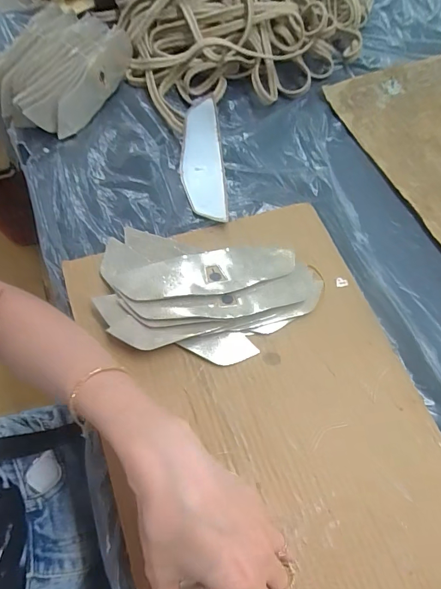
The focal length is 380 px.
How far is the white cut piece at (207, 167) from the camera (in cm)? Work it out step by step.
Edges: (200, 99), (212, 221)
Actual size: about 14.1 cm
Apparent size = sqrt((212 - 200)^2 + (221 - 99)^2) = 123 px
Depth = focal length * actual size / apparent size = 380 * 14.1 / 123 = 43.6 cm
